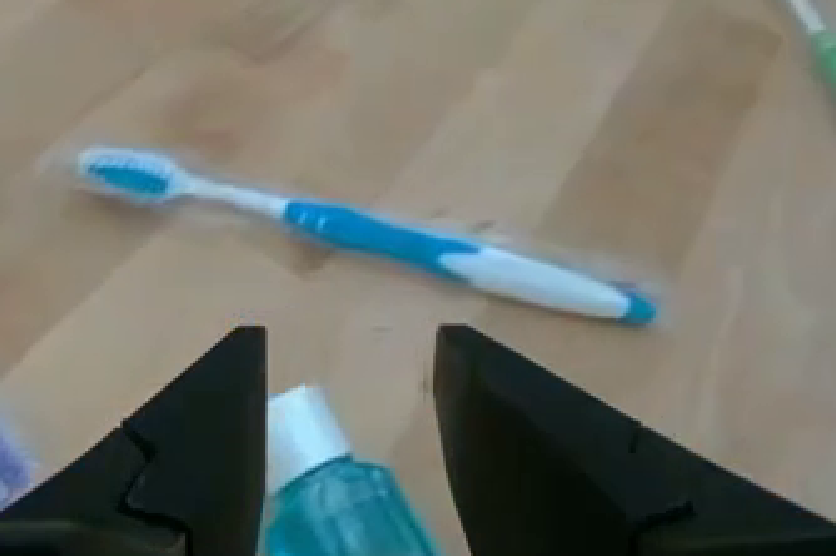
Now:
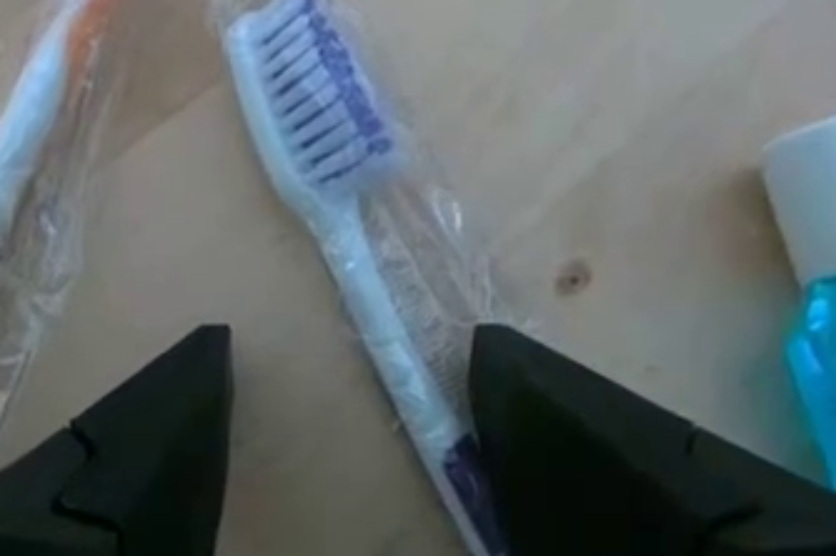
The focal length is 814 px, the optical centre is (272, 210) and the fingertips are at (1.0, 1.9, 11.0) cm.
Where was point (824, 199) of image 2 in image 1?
[273, 446]
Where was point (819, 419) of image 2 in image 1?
out of view
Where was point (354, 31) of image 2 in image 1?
[3, 412]
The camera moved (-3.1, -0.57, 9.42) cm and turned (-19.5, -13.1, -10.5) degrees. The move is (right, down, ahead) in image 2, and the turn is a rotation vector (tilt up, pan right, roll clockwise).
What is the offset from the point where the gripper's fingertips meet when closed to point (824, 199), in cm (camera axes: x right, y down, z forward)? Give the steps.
Same point in image 1: (273, 446)
Lens distortion: small
With the camera's turn undone = (273, 446) rotated by (19.5, 13.1, 10.5) degrees = (442, 178)
Parallax in x = 442 - 824 = -382 px
Pixels from centre = 442 - 272 = 170 px
Depth = (focal length * move right - pixels from centre * move ahead) / parallax = (814 * (-3.1) - 170 * 9.42) / (-382) = (-2523.4 - 1601.4) / (-382) = -4124.8 / (-382) = 10.8 cm
Right of the camera = (x - centre x) * depth / focal length = (824 - 272) * 10.8 / 814 = 7.3 cm
Down from the camera = (y - centre y) * depth / focal length = (199 - 210) * 10.8 / 814 = -0.1 cm
From the fingertips = (right, down, depth) - fingertips = (7.3, -0.1, 10.8) - (1.0, 1.9, 11.0) = (6.3, -2.0, -0.2) cm
If I closed now, would that point be between the fingertips? no
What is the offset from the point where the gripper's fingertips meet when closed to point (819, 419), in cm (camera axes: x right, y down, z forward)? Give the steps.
Same point in image 1: out of view, so can't triangulate
Estimated depth ~ 9.9 cm
Right of the camera = (x - centre x) * depth / focal length = (819 - 272) * 9.9 / 814 = 6.7 cm
Down from the camera = (y - centre y) * depth / focal length = (419 - 210) * 9.9 / 814 = 2.5 cm
From the fingertips = (right, down, depth) - fingertips = (6.7, 2.5, 9.9) - (1.0, 1.9, 11.0) = (5.7, 0.6, -1.1) cm
If I closed now, would that point be between the fingertips? no
